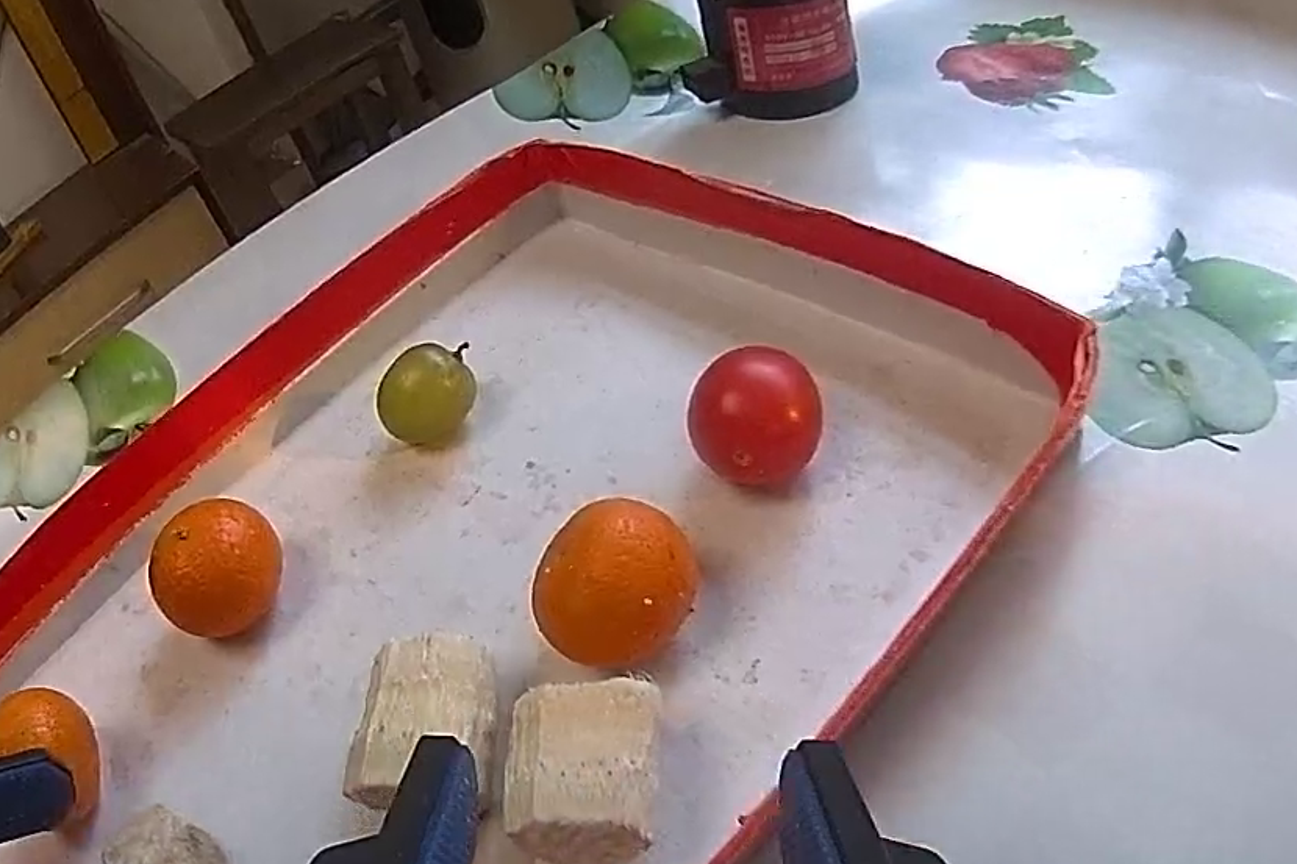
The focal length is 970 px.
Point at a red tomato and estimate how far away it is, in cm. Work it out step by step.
Location: (755, 403)
Edges: (738, 483), (772, 349)
Apparent span = √((772 − 738)² + (483 − 349)²) = 138 px
True span ≈ 3.1 cm
Distance = focal length × true span / apparent span = 970 × 3.1 / 138 = 21.8 cm
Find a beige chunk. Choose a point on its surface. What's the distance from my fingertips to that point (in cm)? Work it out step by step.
Where the fingertips would meet: pixel (627, 782), depth ≈ 12.9 cm
Beige chunk: pixel (582, 741), depth ≈ 16.9 cm
Forward = object depth − fingertip depth = 16.9 − 12.9 = 4.0 cm
Right of the fingertips ≈ -0.8 cm
Down from the fingertips ≈ 0.3 cm
Distance = √(forward² + right² + down²) = √(4.0² + (-0.8)² + 0.3²) = 4.1 cm
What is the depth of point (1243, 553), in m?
0.185
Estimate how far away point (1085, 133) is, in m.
0.296
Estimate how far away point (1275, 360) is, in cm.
21.4
